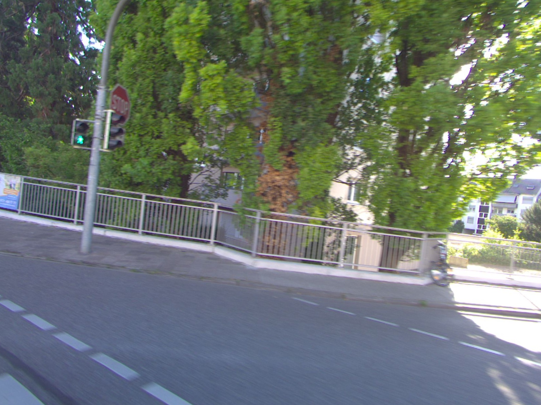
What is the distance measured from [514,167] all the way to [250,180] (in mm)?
7124

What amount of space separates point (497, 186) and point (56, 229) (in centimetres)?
1288

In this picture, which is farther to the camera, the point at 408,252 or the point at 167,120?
the point at 167,120

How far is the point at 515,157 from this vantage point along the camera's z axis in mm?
9243

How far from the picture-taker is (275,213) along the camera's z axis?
8319mm

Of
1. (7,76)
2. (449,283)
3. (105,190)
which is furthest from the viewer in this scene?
(7,76)

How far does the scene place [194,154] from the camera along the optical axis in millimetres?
8950

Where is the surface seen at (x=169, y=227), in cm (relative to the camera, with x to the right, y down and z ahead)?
(-310, 75, 1061)

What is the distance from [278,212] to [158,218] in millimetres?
3951

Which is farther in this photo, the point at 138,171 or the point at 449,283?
the point at 138,171

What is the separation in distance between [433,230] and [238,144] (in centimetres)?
596

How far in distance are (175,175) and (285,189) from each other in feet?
11.3

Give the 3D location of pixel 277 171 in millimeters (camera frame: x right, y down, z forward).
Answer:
(180, -769, 8703)

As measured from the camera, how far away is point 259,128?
9138 mm

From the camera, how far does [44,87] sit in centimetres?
2292

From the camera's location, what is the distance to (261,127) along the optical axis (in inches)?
360

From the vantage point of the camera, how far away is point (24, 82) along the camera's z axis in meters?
21.9

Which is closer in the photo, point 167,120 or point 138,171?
point 138,171

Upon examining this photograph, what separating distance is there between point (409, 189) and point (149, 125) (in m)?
7.23

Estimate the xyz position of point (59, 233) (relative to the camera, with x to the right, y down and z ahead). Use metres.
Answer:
(-5.73, 0.81, 9.57)

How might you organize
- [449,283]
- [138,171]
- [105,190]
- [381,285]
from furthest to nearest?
1. [105,190]
2. [138,171]
3. [449,283]
4. [381,285]

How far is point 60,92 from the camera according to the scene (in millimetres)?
23728

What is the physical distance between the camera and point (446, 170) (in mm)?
9998
